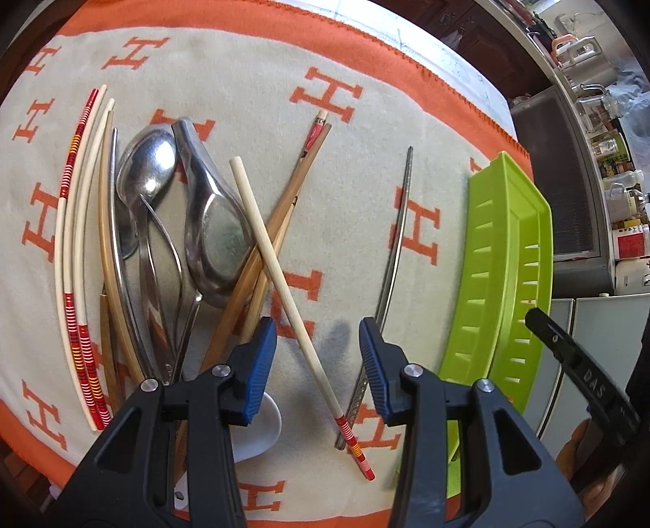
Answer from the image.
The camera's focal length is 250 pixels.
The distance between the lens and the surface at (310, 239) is 136 mm.
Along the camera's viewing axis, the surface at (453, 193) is 179 mm out.
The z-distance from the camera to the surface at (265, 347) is 97 mm.
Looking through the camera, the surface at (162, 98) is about 114 mm away.
